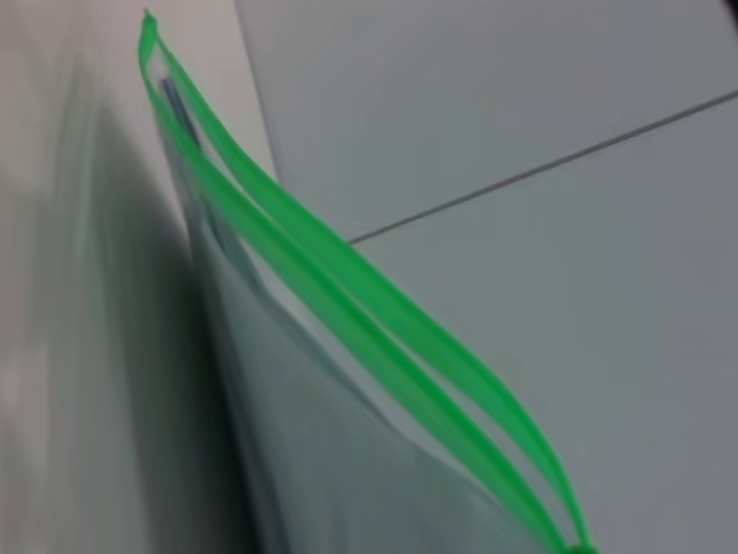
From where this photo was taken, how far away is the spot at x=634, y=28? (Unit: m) 0.591
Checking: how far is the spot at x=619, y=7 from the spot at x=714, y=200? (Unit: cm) 13.1
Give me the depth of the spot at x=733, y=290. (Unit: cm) 52.3
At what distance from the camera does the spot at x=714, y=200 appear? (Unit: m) 0.545
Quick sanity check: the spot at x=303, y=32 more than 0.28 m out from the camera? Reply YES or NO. YES
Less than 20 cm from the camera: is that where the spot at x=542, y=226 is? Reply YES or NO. NO
